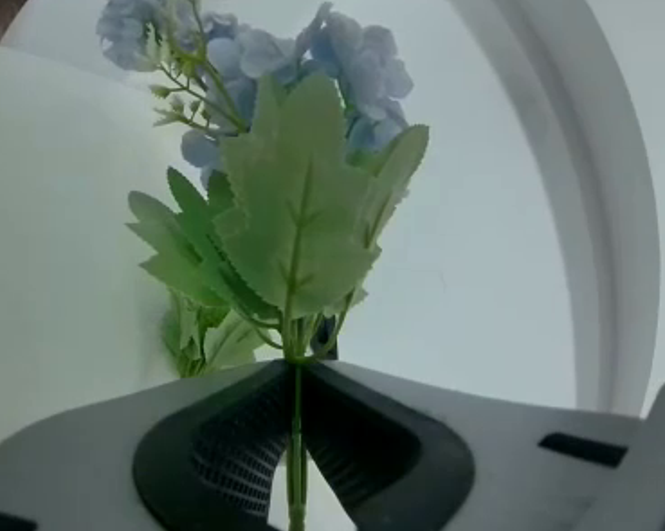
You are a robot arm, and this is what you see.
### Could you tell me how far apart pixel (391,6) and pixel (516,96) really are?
About 0.300 meters.

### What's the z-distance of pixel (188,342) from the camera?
About 0.188 meters.

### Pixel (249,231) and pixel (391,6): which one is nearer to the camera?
Pixel (249,231).

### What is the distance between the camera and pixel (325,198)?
About 0.090 meters.

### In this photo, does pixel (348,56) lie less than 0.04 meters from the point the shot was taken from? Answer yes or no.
No.

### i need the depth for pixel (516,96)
About 0.434 meters.

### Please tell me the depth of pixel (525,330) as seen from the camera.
About 0.612 meters.

